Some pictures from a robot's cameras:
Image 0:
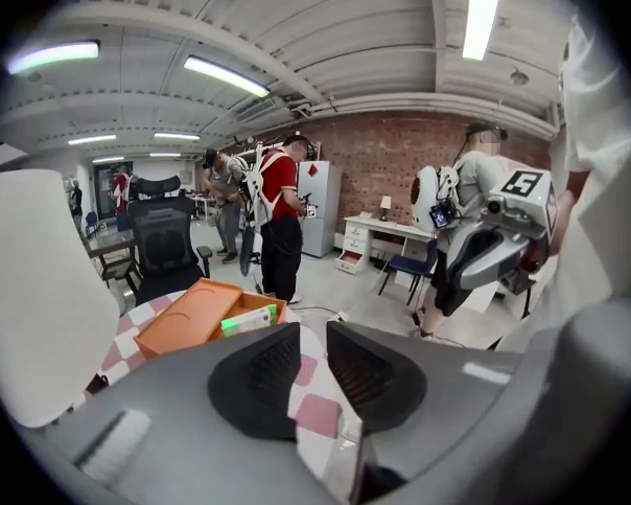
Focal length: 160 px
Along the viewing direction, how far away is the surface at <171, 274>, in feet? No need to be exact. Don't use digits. three feet
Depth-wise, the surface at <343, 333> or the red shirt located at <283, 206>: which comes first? the surface at <343, 333>
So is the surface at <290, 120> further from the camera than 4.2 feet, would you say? yes
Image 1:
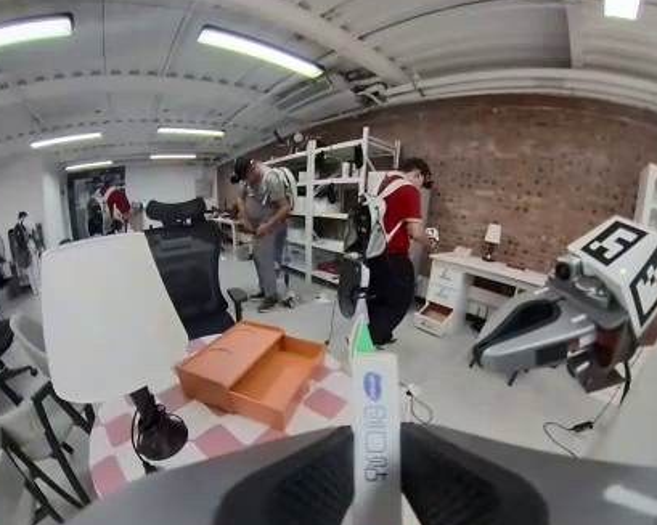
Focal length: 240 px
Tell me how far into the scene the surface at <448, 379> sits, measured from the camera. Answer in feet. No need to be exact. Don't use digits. five feet
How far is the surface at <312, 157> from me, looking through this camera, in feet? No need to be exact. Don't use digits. eleven feet
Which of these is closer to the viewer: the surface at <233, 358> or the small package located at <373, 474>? the small package located at <373, 474>
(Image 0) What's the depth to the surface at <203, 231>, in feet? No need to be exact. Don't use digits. eleven feet
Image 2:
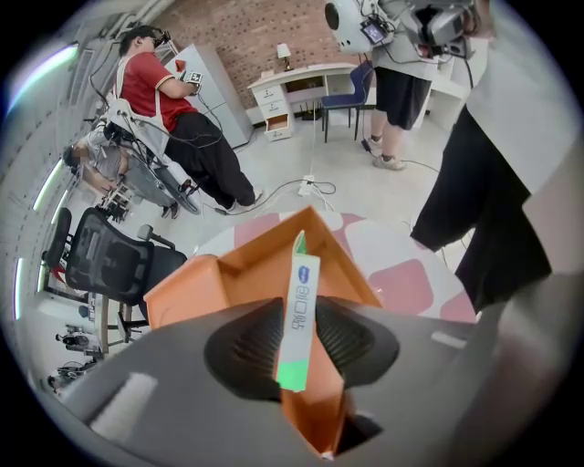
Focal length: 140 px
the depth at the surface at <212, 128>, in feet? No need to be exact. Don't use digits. two feet
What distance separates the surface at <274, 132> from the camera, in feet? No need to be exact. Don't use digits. five feet
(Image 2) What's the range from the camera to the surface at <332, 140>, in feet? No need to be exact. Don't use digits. five feet
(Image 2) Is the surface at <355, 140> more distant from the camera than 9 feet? no
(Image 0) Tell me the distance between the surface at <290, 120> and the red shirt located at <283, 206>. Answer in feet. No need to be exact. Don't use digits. nine feet
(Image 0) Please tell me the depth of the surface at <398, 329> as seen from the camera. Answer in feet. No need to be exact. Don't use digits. four feet
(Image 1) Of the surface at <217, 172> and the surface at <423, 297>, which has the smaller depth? the surface at <423, 297>
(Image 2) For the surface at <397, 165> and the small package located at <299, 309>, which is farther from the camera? the surface at <397, 165>
